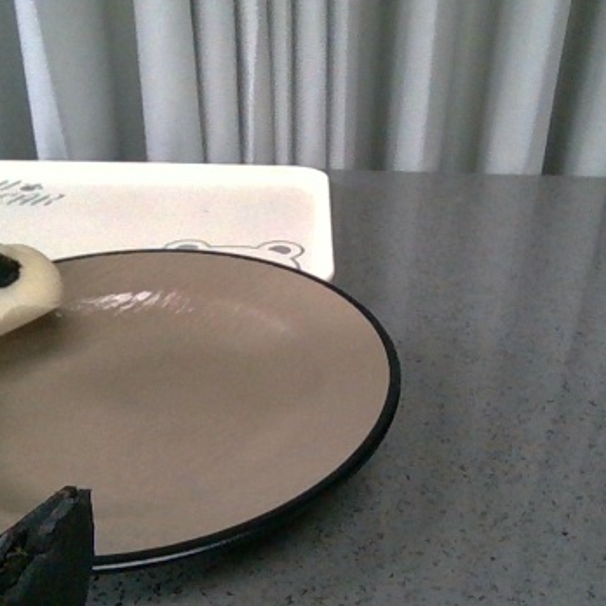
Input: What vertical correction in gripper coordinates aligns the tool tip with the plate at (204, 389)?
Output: Down 0.110 m.
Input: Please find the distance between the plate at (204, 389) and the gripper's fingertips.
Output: 0.235 m.
